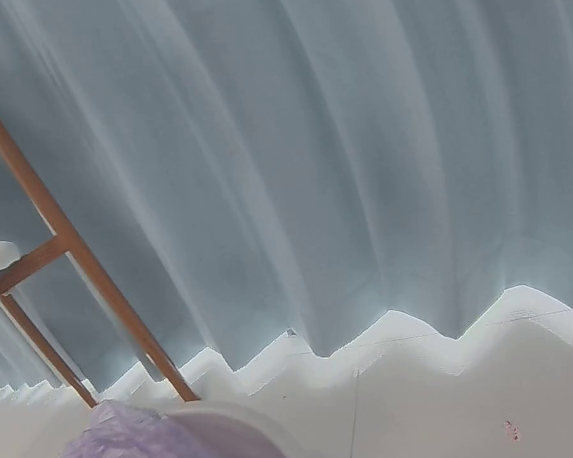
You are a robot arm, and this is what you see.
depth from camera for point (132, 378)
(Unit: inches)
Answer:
28.2 in.
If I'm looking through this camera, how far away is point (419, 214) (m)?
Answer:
0.443 m.
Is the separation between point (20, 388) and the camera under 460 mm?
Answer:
Nope.
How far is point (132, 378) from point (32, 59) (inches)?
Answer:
29.7 in.
